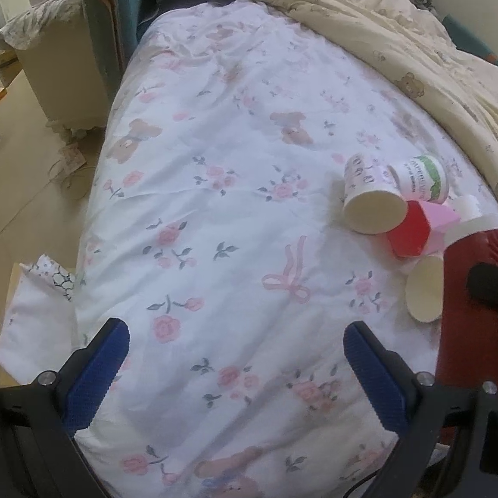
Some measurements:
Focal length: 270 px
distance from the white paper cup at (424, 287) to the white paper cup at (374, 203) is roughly 11 cm
